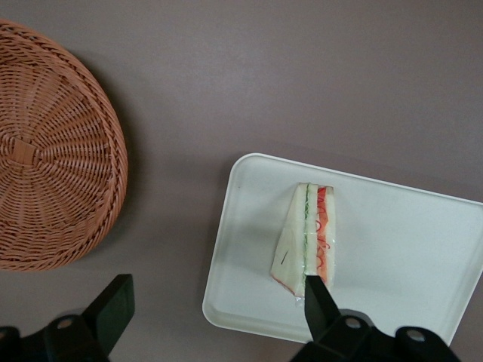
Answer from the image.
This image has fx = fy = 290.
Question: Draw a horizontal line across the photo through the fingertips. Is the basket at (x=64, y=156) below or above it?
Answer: Above

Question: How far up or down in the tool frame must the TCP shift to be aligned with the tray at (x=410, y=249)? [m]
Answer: Down 0.082 meters

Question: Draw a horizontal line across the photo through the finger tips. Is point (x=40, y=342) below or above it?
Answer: Below

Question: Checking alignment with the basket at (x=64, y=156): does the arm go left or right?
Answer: Left

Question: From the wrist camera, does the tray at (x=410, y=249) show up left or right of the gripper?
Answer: Right

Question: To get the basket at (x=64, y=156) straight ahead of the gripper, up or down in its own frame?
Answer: Up

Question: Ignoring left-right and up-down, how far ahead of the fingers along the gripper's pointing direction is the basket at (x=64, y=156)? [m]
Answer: 0.223 meters

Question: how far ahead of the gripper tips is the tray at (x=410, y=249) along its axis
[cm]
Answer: 24.3 centimeters

